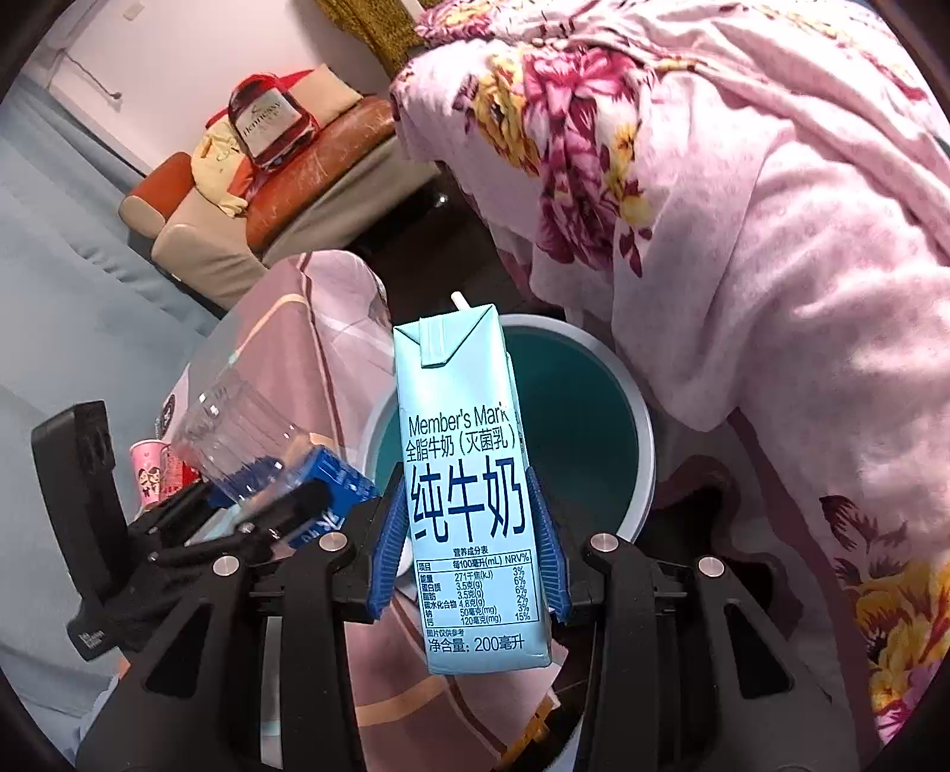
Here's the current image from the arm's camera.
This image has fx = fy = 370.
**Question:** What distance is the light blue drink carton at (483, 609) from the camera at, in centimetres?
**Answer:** 9.1 centimetres

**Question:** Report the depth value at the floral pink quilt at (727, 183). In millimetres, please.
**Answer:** 115 millimetres

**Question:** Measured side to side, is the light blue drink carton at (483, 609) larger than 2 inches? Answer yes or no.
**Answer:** no

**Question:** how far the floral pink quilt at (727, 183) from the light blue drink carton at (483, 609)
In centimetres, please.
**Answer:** 19.3 centimetres

